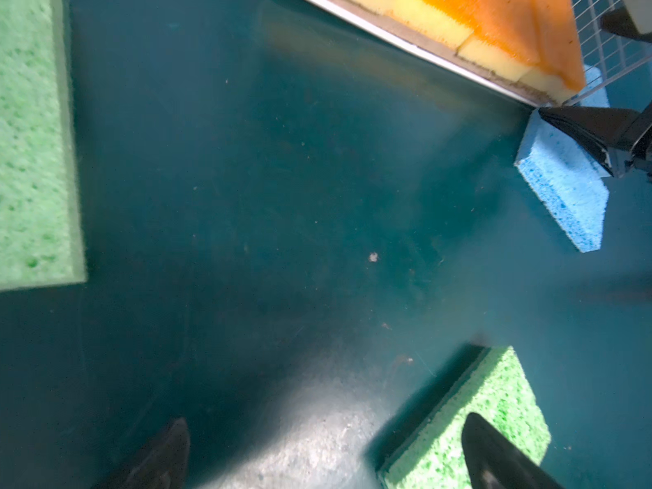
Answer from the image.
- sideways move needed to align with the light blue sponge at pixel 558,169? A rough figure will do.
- Right: 21 cm
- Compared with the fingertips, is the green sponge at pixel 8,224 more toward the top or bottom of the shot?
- Top
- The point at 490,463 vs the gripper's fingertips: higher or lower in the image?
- Lower
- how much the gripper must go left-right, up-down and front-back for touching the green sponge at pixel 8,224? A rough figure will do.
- Left: 9 cm; up: 6 cm; forward: 2 cm
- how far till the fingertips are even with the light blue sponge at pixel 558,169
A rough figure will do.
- 19 cm
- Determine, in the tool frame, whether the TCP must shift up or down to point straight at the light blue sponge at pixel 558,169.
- Up
